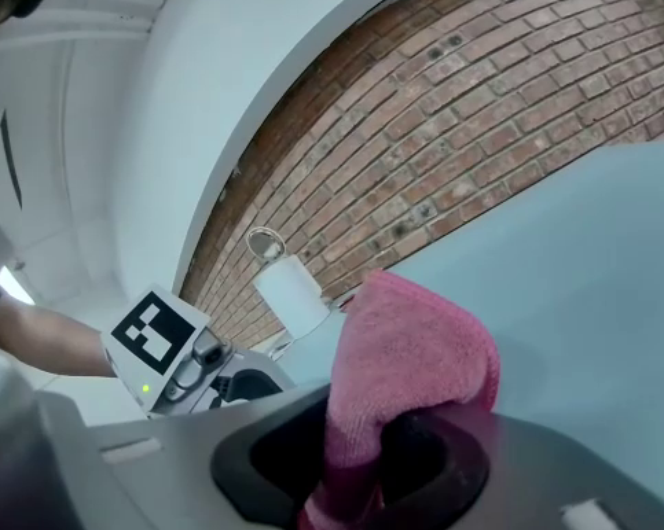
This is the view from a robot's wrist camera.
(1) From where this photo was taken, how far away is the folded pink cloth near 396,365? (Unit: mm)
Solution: 78 millimeters
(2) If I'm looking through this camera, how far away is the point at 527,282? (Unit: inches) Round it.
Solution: 6 inches
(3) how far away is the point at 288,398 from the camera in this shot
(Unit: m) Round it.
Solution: 0.08 meters
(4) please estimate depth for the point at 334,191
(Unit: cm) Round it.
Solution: 65 centimeters
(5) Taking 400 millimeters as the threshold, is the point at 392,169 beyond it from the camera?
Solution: Yes
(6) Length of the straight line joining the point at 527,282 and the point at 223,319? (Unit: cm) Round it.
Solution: 155 centimeters
